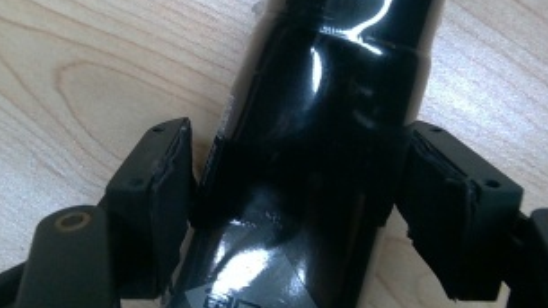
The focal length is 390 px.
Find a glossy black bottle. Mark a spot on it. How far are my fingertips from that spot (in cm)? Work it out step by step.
Where the fingertips would meet: at (288, 154), depth: about 11.2 cm
Glossy black bottle: at (293, 202), depth: about 7.2 cm
Forward = object depth - fingertip depth = 7.2 - 11.2 = -4.0 cm
Right of the fingertips: about -0.2 cm
Down from the fingertips: about 0.6 cm
Total distance = sqrt(forward^2 + right^2 + down^2) = sqrt((-4.0)^2 + (-0.2)^2 + 0.6^2) = 4.0 cm
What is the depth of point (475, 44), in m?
0.11
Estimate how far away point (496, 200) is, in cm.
6.6
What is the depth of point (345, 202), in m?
0.07
